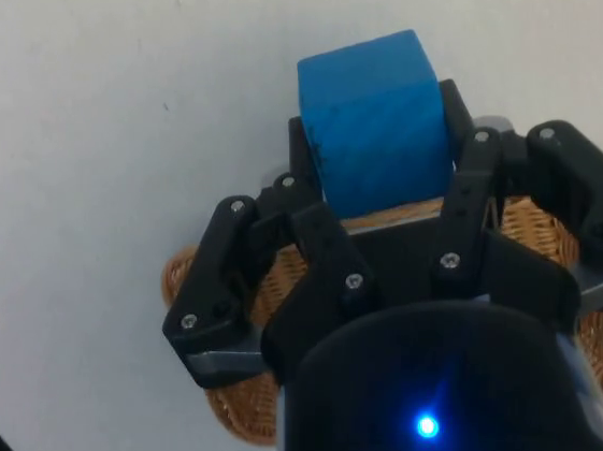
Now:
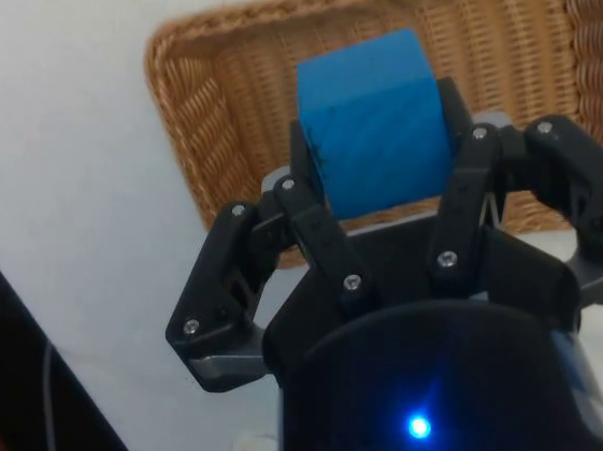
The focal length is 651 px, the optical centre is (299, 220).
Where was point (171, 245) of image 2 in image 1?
[168, 403]
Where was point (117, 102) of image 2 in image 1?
[120, 286]
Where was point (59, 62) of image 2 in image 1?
[62, 253]
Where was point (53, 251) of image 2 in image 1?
[46, 410]
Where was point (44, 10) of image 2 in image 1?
[49, 209]
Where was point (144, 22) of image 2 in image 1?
[152, 221]
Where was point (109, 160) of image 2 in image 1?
[109, 334]
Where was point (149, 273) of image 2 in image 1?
[145, 427]
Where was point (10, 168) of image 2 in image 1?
[4, 340]
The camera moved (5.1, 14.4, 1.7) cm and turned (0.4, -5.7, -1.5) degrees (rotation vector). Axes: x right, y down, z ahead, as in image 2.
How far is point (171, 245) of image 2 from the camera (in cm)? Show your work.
Match in image 1: (168, 403)
Lens distortion: small
Without the rotation = (168, 403) rotated by (-0.4, 5.7, 1.5) degrees = (229, 402)
Parallax in y = 402 - 245 = 157 px
Pixels from centre = 402 - 220 = 182 px
Depth = (focal length · move down - pixels from centre · move ahead) / parallax = (651 · 14.4 - 182 · 1.7) / 157 = (9374.4 - 309.4) / 157 = 9065 / 157 = 57.7 cm
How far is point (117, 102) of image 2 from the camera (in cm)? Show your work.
Match in image 1: (120, 286)
Lens distortion: small
Without the rotation = (120, 286) rotated by (-0.4, 5.7, 1.5) degrees = (186, 285)
Parallax in y = 285 - 102 = 183 px
Pixels from centre = 285 - 220 = 65 px
Depth = (focal length · move down - pixels from centre · move ahead) / parallax = (651 · 14.4 - 65 · 1.7) / 183 = (9374.4 - 110.5) / 183 = 9263.9 / 183 = 50.6 cm
